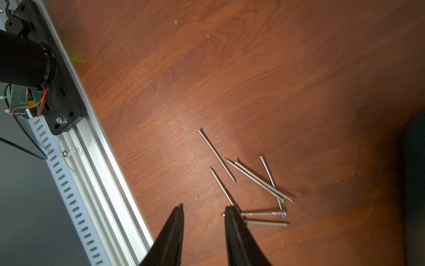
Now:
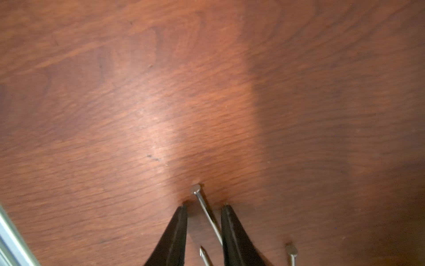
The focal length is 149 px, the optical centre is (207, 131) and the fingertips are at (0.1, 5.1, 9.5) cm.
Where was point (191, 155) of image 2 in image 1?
[194, 114]
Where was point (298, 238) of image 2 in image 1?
[264, 149]
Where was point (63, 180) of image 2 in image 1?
[143, 143]
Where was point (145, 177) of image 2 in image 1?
[176, 131]
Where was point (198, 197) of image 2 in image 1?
[202, 135]
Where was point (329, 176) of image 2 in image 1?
[266, 106]
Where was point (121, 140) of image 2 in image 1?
[164, 116]
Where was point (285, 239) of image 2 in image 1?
[256, 152]
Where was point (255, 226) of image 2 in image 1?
[236, 147]
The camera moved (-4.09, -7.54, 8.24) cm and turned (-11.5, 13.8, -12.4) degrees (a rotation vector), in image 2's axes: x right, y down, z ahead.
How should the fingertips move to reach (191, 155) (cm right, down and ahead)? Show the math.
Same point in image 1: (194, 114)
Lens distortion: small
Corrected for the turn = (194, 114) rotated by (11.5, -13.8, 12.4) degrees = (163, 74)
Shift in y = 74 - 155 = -81 px
Pixels from centre = 74 - 131 = -57 px
Depth = (focal length × move down - pixels from centre × move ahead) / shift = (149 × (-7.54) - (-57) × 8.24) / (-81) = (-1123.46 - (-469.68)) / (-81) = -653.78 / (-81) = 8.1 cm
Right of the camera = (x - centre x) × depth / focal length = (191 - 207) × 8.1 / 149 = -0.9 cm
Down from the camera = (y - centre y) × depth / focal length = (155 - 131) × 8.1 / 149 = 1.3 cm
Offset = (right, down, depth) - fingertips = (-0.9, 1.3, 8.1) - (0.1, 5.1, 9.5) = (-1.0, -3.8, -1.4) cm
Between the fingers? no
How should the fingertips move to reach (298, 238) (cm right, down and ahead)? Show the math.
Same point in image 1: (264, 149)
Lens distortion: small
Corrected for the turn = (264, 149) rotated by (11.5, -13.8, 12.4) degrees = (224, 126)
Shift in y = 126 - 238 = -112 px
Pixels from centre = 126 - 131 = -5 px
Depth = (focal length × move down - pixels from centre × move ahead) / shift = (149 × (-7.54) - (-5) × 8.24) / (-112) = (-1123.46 - (-41.2)) / (-112) = -1082.26 / (-112) = 9.7 cm
Right of the camera ≈ 5.9 cm
Down from the camera ≈ 6.4 cm
Offset = (right, down, depth) - fingertips = (5.9, 6.4, 9.7) - (0.1, 5.1, 9.5) = (5.8, 1.3, 0.2) cm
Between the fingers? no
